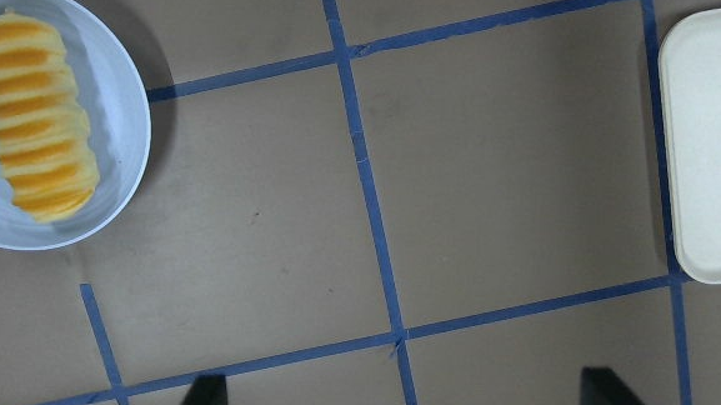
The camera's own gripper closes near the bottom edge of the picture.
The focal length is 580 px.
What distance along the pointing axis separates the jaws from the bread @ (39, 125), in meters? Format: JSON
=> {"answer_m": 0.259}
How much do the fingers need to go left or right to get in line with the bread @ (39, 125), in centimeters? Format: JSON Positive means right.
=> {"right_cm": -24.0}
